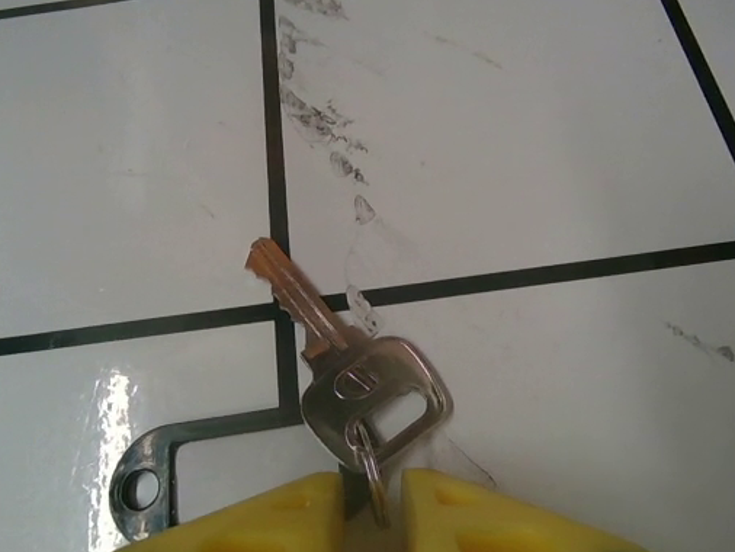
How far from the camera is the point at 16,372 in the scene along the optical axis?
11.4 cm

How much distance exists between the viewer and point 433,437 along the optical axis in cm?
10.3

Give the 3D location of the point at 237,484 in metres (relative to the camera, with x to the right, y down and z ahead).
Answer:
(-0.023, 0.038, 0.102)

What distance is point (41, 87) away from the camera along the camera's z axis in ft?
0.481

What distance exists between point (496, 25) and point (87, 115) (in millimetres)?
104

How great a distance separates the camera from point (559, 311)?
0.112m

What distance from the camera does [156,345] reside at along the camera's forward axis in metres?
0.115

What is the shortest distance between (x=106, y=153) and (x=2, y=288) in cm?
3.9

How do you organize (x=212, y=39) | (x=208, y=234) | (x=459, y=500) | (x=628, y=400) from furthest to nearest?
(x=212, y=39), (x=208, y=234), (x=628, y=400), (x=459, y=500)

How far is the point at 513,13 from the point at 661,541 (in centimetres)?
12.2

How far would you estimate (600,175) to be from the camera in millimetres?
124

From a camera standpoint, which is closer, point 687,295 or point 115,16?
point 687,295

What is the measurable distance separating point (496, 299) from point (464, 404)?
0.022 m

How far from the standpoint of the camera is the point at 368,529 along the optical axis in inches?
3.86

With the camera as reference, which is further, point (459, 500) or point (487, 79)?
point (487, 79)

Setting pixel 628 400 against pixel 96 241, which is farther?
pixel 96 241

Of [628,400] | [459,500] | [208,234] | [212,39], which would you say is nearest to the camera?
[459,500]

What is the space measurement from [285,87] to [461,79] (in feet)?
0.139

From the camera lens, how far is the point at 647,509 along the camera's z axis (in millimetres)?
96

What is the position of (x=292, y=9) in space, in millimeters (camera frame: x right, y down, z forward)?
(-20, -70, 152)

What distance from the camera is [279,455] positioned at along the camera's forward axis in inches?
4.09

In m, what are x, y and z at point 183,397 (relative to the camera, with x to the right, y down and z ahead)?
(-0.036, 0.023, 0.110)

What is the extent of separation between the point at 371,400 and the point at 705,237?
0.075 meters
